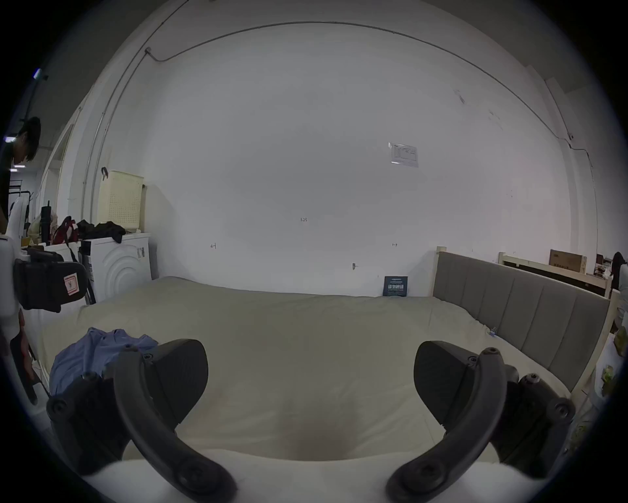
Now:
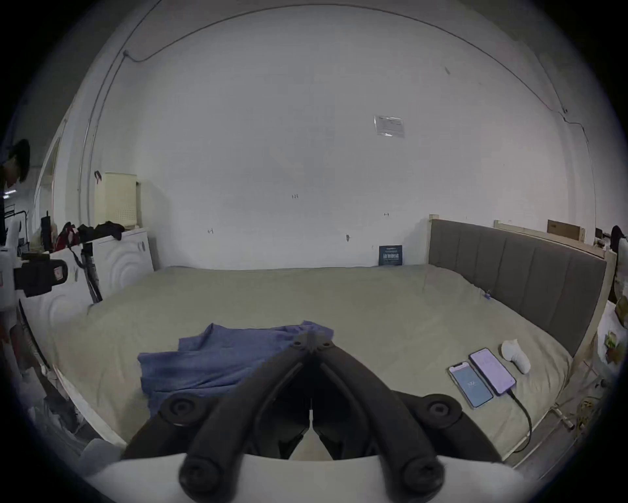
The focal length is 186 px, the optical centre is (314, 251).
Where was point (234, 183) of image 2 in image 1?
[242, 199]
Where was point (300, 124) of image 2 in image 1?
[314, 145]
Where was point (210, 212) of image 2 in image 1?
[214, 226]
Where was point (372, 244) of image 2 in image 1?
[378, 274]
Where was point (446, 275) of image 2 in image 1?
[451, 310]
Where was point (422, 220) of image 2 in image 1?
[429, 252]
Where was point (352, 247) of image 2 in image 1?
[358, 276]
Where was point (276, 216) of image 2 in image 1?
[282, 238]
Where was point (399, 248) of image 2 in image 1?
[405, 279]
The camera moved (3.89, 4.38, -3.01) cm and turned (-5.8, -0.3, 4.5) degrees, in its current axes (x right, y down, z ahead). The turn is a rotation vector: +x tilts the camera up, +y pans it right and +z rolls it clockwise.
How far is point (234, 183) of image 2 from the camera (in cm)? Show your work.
In image 1: (242, 199)
Lens distortion: too large to triangulate
Depth by eye ≈ 114.3 cm
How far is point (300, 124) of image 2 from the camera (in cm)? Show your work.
In image 1: (314, 145)
Lens distortion: too large to triangulate
Depth by eye ≈ 105.2 cm
